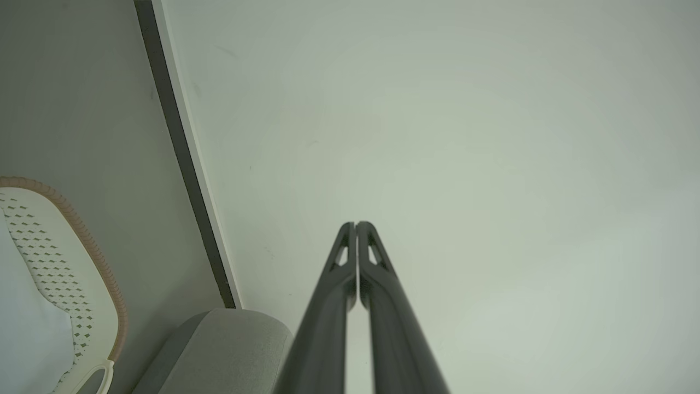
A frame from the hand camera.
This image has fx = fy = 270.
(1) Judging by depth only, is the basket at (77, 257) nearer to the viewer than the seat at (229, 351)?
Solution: yes
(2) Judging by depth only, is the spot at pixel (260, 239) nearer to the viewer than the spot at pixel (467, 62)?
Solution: no
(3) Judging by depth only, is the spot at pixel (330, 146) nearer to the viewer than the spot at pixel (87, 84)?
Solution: no
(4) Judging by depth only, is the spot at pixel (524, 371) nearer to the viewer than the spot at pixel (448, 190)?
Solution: no
